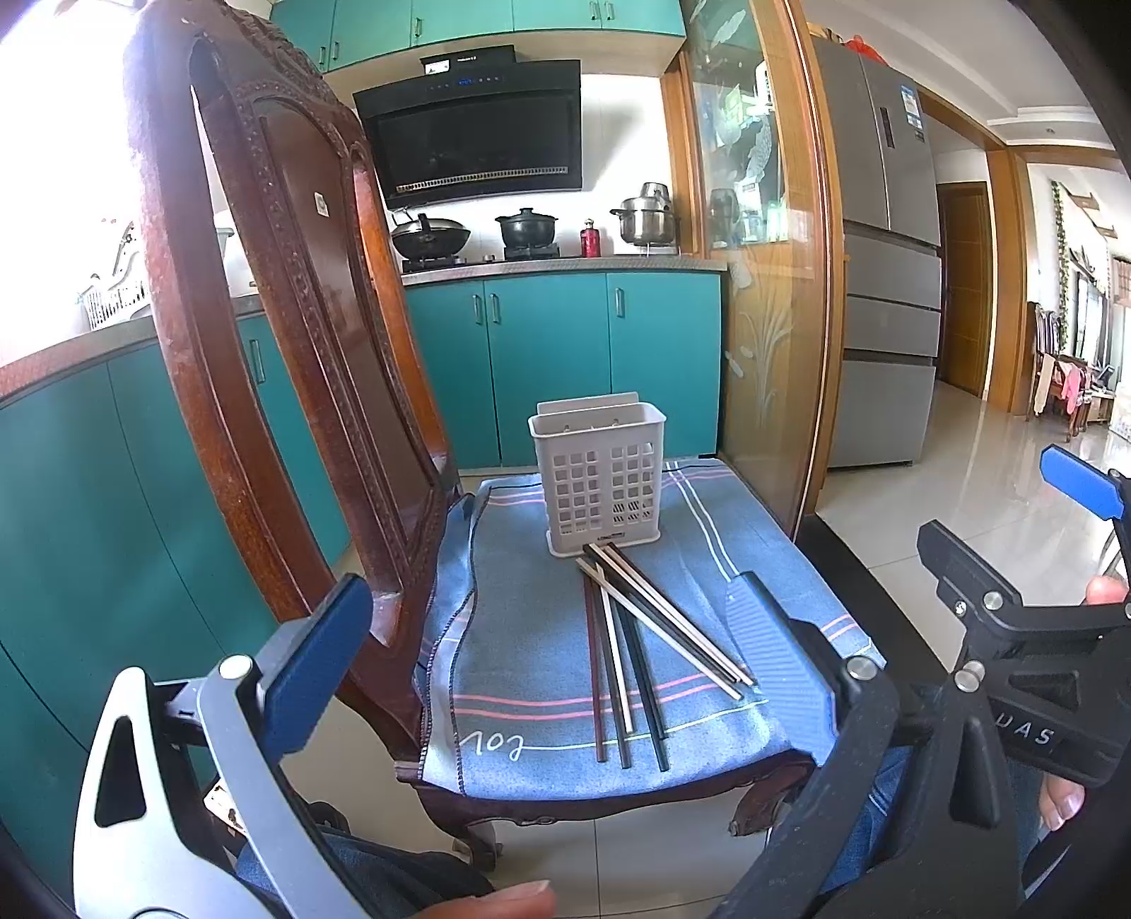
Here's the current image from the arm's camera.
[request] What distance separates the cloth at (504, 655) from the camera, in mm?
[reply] Maybe 364 millimetres.
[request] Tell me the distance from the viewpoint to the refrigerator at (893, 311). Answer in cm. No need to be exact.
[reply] It's about 125 centimetres away.
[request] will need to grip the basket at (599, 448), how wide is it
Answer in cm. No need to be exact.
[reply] 14 centimetres
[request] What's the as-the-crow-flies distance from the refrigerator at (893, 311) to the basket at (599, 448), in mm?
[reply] I get 1639 millimetres.
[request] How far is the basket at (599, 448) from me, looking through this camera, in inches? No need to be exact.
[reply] 18 inches.
